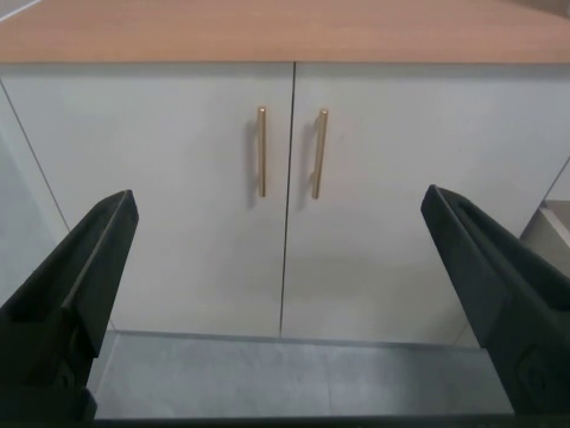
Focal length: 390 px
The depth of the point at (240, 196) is 61.4 centimeters.
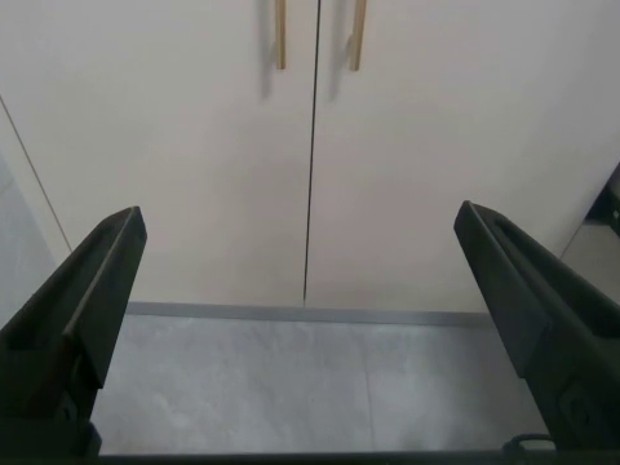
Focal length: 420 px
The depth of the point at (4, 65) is 46.4 centimeters.
